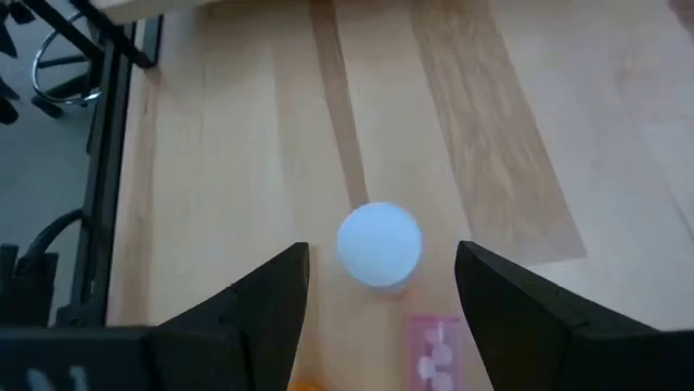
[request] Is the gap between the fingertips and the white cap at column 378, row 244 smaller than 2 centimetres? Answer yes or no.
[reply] Yes
